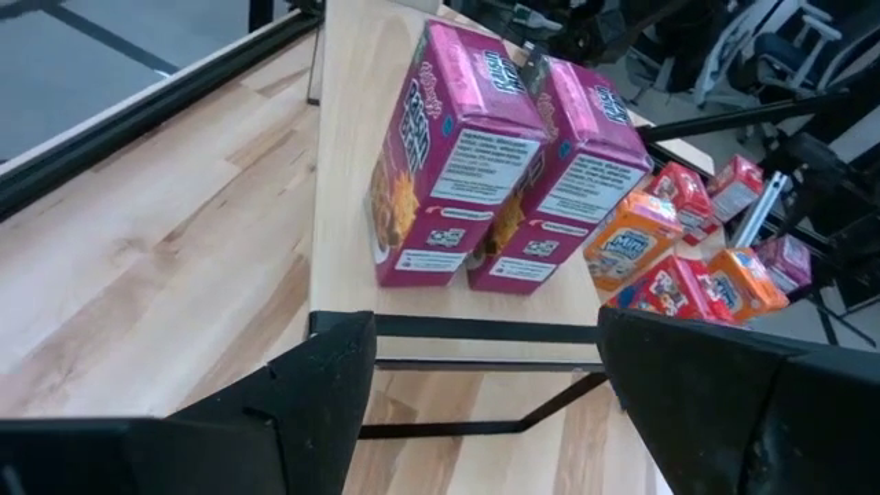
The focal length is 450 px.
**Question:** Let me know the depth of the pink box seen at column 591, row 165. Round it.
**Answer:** roughly 0.20 metres

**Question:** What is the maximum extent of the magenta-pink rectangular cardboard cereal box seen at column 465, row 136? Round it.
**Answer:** roughly 0.14 metres

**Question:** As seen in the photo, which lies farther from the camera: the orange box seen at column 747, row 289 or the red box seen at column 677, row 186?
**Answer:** the red box

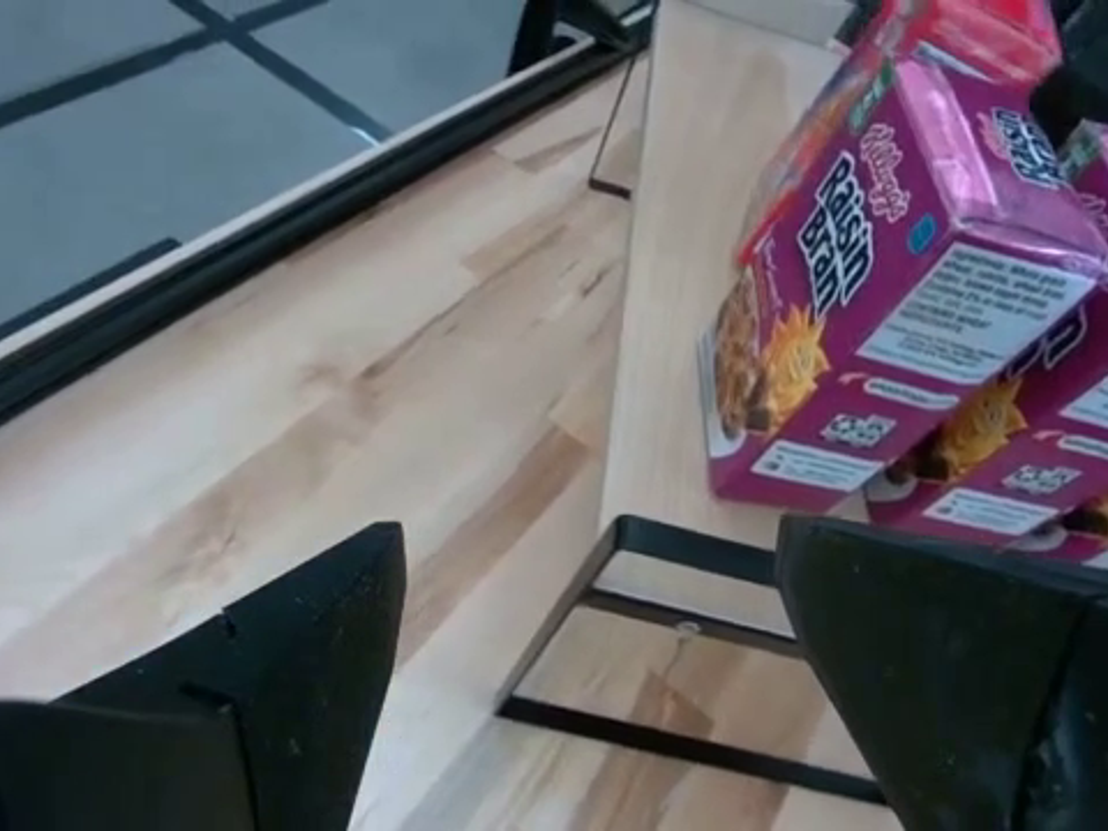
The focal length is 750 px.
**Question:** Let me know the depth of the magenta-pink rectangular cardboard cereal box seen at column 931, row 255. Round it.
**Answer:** roughly 0.17 metres

